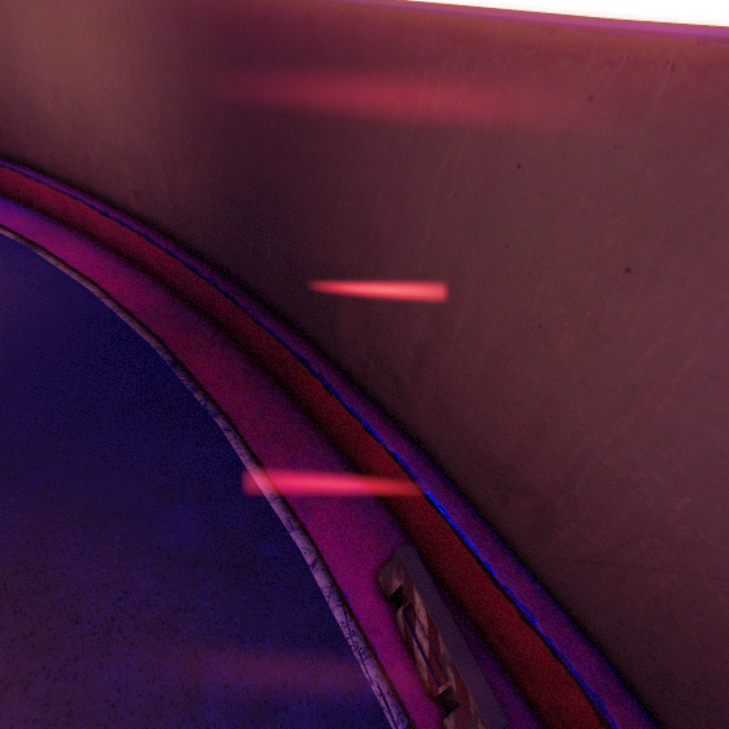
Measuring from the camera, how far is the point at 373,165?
7.09m

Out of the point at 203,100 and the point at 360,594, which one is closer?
the point at 360,594

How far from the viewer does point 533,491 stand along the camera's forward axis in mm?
5960

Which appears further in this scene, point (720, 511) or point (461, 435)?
point (461, 435)

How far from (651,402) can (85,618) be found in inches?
312

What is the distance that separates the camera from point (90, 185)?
1500 centimetres

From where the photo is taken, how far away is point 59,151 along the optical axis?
591 inches

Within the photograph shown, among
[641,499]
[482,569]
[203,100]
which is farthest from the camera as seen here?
[203,100]

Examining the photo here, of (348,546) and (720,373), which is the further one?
(348,546)

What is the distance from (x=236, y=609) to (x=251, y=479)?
247 cm

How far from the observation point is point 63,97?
44.9ft

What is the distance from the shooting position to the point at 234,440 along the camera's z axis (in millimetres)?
9106

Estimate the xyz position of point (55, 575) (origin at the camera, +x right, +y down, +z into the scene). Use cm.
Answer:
(-475, 324, 631)

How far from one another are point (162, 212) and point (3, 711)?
1233cm

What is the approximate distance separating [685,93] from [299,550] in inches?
308

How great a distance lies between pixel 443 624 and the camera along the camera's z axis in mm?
5819

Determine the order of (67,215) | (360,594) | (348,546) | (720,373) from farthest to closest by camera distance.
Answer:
(67,215), (348,546), (360,594), (720,373)

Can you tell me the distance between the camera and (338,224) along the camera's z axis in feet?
27.0

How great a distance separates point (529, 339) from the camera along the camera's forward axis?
18.2 ft

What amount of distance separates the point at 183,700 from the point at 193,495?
3.24 m

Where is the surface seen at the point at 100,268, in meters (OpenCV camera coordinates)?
(-8.64, -3.11, 13.65)

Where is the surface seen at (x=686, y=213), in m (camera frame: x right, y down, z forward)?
(2.97, -1.38, 3.93)

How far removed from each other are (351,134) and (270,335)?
16.1ft
